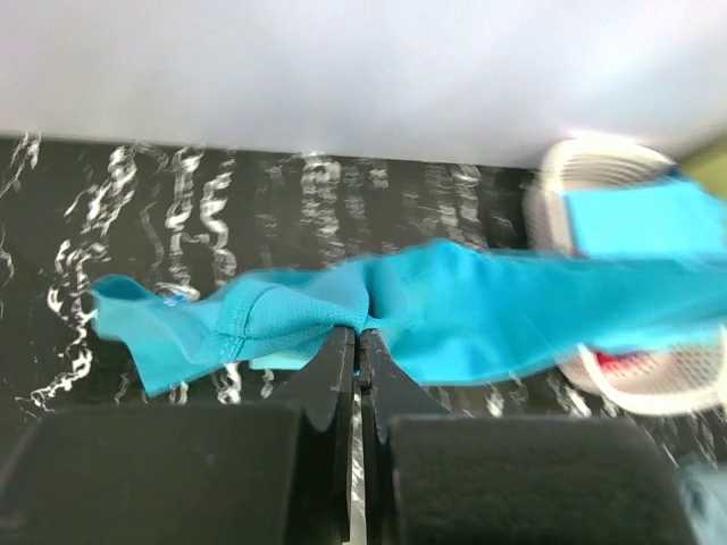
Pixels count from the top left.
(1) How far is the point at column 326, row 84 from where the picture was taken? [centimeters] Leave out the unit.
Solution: 45.3
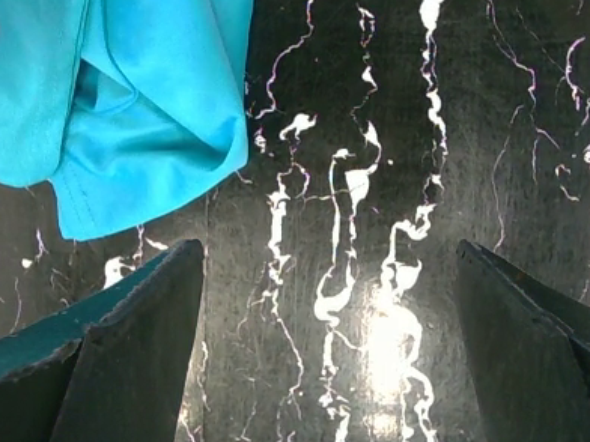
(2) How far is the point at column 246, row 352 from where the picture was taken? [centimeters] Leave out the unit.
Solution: 36.9
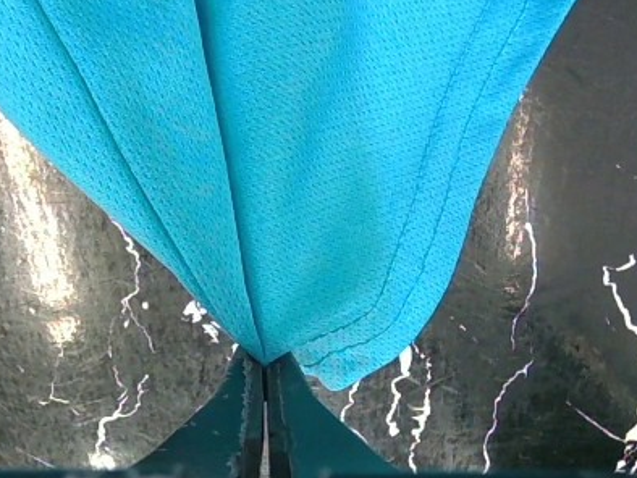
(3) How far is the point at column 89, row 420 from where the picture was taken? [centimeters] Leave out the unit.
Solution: 20.2
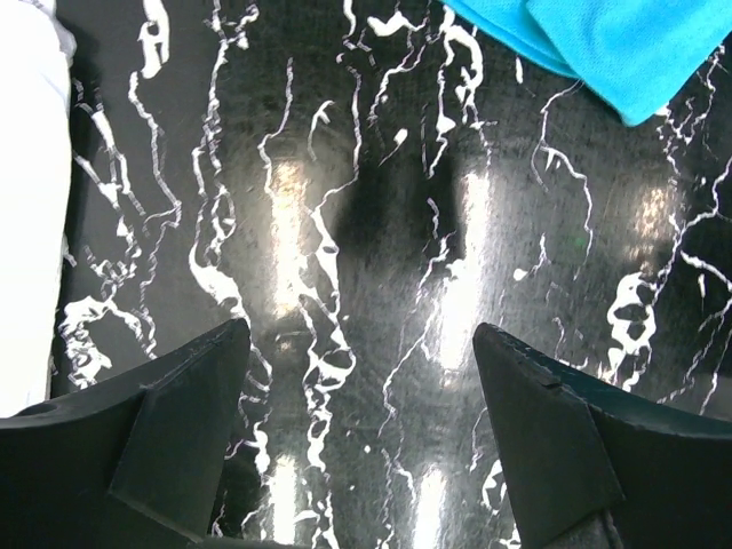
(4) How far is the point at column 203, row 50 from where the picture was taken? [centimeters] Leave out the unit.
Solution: 20.4
